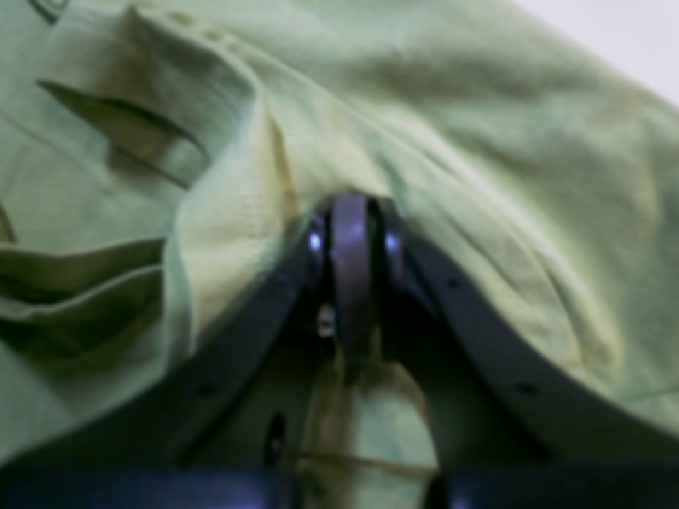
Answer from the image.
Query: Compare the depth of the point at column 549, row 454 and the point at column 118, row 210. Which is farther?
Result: The point at column 118, row 210.
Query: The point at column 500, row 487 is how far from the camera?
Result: Approximately 3.7 cm.
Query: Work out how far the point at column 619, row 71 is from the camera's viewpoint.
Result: Approximately 10.3 cm.
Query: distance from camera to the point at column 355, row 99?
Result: Approximately 10.8 cm.
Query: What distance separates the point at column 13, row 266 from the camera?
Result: Approximately 11.7 cm.
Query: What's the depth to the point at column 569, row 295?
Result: Approximately 10.6 cm.
